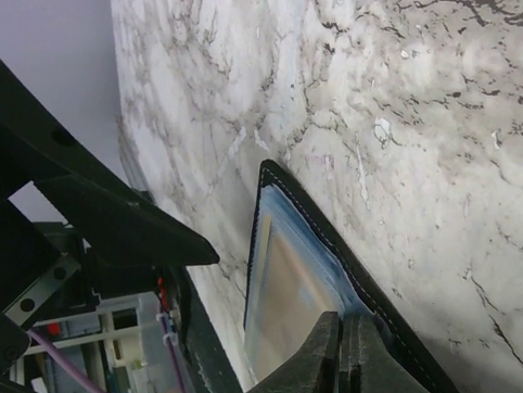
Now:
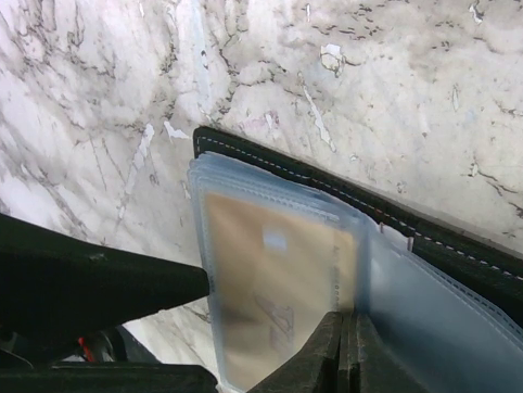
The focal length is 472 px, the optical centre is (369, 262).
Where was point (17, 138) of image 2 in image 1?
[155, 98]
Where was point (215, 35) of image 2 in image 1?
[303, 75]
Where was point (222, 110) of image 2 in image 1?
[296, 138]
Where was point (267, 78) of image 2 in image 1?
[332, 127]
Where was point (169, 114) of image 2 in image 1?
[259, 125]
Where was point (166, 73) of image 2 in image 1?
[264, 91]
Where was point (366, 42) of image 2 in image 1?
[409, 129]
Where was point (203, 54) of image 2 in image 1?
[292, 87]
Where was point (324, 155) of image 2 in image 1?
[361, 210]
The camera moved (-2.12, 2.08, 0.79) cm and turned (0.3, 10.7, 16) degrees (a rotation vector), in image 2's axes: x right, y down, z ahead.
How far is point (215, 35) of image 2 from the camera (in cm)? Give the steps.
Match in image 1: (303, 75)
Lens distortion: small
With the camera's turn undone = (303, 75) rotated by (-0.3, -10.7, -16) degrees = (158, 107)
Disparity in y = 107 - 35 = 72 px
Pixels from centre = 107 - 262 = -155 px
Depth = (focal length · move down - pixels from centre · move ahead) / disparity = (472 · 2.08 - (-155) · 0.79) / 72 = (981.76 - (-122.45)) / 72 = 1104.21 / 72 = 15.3 cm
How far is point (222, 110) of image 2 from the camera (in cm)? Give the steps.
Match in image 1: (296, 138)
Lens distortion: small
With the camera's turn undone = (296, 138) rotated by (-0.3, -10.7, -16) degrees = (170, 173)
Disparity in y = 173 - 110 = 63 px
Pixels from centre = 173 - 262 = -89 px
Depth = (focal length · move down - pixels from centre · move ahead) / disparity = (472 · 2.08 - (-89) · 0.79) / 63 = (981.76 - (-70.31)) / 63 = 1052.07 / 63 = 16.7 cm
